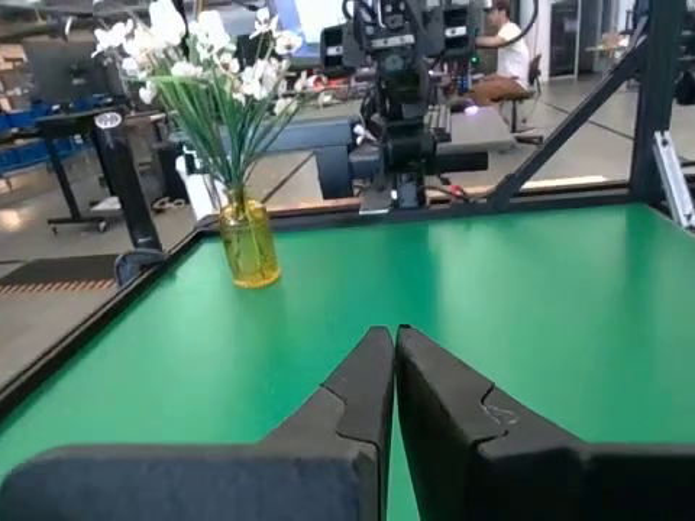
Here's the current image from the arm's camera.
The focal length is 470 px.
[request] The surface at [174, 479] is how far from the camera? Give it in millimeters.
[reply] 35 mm
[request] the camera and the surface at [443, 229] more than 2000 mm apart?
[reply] No
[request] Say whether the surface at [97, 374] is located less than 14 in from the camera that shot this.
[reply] No
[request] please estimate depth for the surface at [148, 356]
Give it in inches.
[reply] 19.1 in
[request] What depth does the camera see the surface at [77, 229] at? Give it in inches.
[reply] 160.9 in
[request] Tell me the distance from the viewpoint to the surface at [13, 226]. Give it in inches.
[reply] 174.7 in
